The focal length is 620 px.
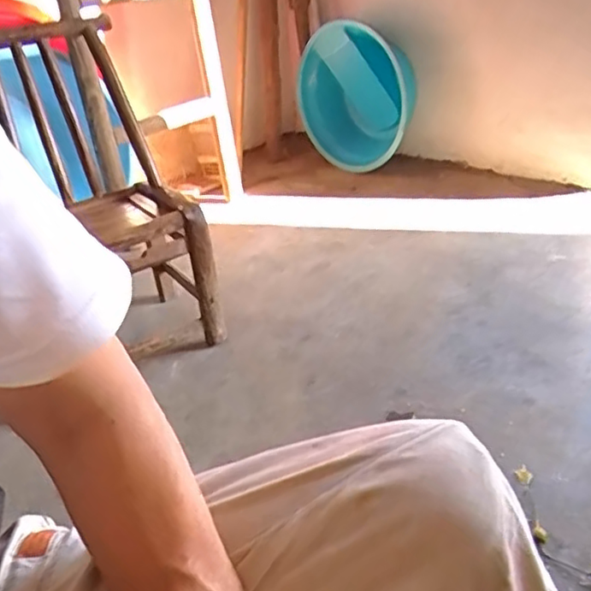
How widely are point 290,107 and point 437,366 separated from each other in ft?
3.75

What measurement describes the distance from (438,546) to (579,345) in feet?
3.09

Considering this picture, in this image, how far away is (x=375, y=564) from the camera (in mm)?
356

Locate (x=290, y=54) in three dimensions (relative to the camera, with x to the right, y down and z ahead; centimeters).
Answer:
(-1.6, -73.5, 188.6)

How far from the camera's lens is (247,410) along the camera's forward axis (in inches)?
43.68

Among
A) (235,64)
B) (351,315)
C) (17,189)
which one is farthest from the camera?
(235,64)

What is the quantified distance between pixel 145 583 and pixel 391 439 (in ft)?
0.58

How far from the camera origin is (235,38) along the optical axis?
6.248ft

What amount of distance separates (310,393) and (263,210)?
82.0 centimetres

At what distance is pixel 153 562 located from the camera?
12.24 inches

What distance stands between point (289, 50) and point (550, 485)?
4.810ft

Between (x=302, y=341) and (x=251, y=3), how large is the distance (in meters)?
1.15

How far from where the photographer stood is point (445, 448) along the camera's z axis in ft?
1.30

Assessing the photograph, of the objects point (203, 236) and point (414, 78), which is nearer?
point (203, 236)

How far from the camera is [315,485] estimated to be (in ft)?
1.26

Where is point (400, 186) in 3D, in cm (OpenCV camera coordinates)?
(28.6, -29.5, 168.4)

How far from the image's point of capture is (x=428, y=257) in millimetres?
1489

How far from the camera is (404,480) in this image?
37.7cm

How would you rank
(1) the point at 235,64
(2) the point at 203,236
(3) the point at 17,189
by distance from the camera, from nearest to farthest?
(3) the point at 17,189 → (2) the point at 203,236 → (1) the point at 235,64

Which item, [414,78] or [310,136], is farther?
[310,136]

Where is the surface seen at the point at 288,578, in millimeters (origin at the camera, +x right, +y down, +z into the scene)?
(-4, 163, 358)

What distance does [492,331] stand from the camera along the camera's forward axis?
1187 millimetres

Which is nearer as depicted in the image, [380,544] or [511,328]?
[380,544]
